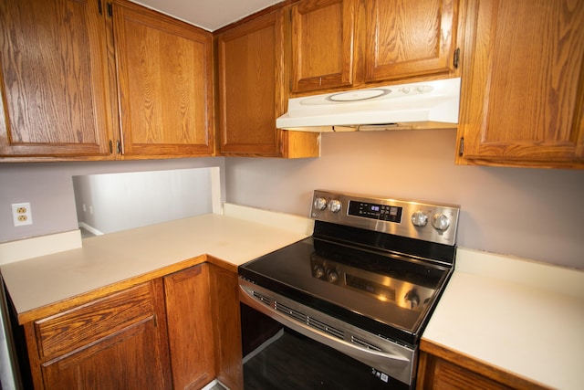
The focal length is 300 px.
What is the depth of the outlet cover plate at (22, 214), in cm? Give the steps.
Endpoints: (20, 202), (23, 225)
Actual size ≈ 11.1 cm
Size in pixels = √((23 − 20)² + (225 − 202)²) = 23 px
Depth = focal length × actual size ÷ size in pixels = 300 × 11.1 ÷ 23 = 144.8 cm
